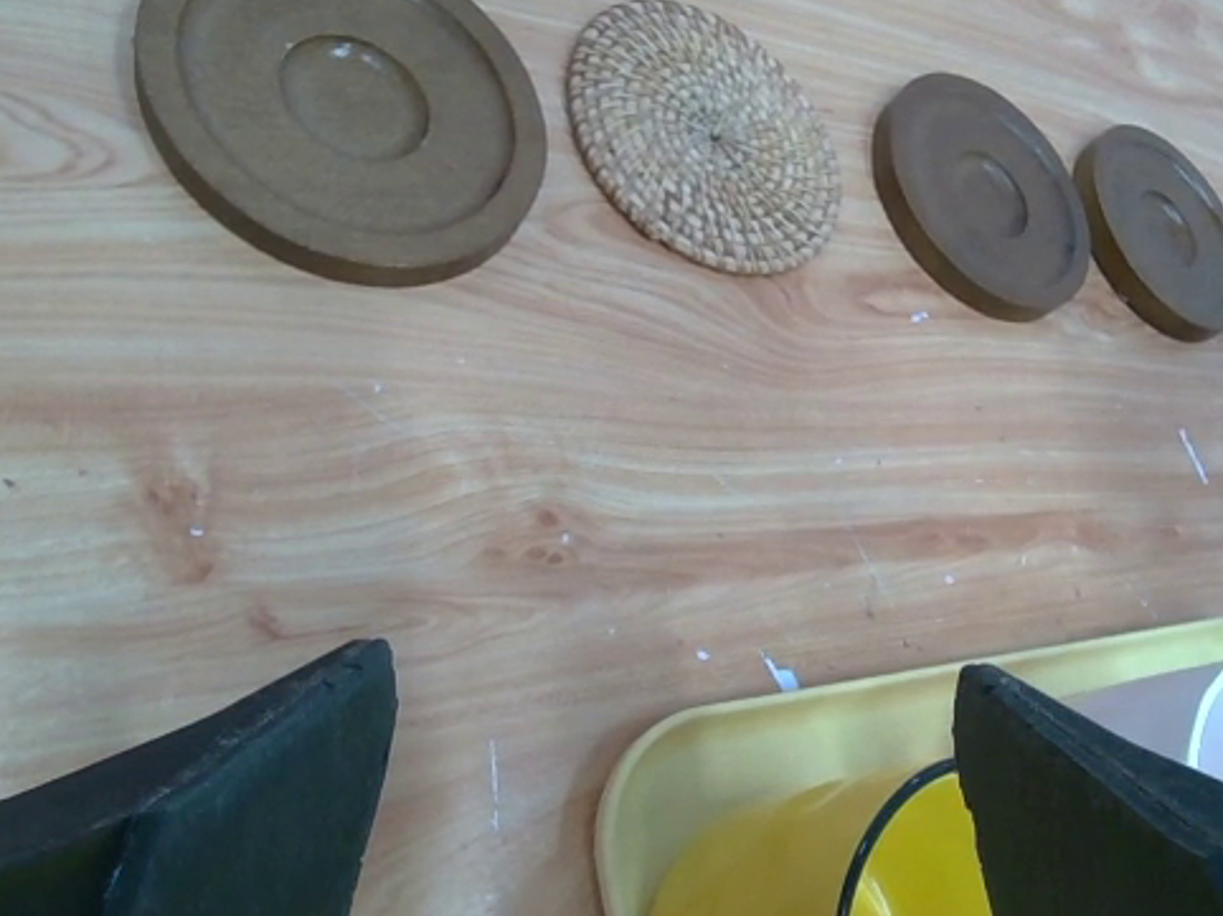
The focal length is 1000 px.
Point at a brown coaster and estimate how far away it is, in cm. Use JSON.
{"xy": [336, 100], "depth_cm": 27.2}
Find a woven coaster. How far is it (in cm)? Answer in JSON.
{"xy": [701, 140], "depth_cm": 33.5}
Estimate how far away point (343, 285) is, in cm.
26.3
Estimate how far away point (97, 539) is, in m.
0.217
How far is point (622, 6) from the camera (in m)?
0.338
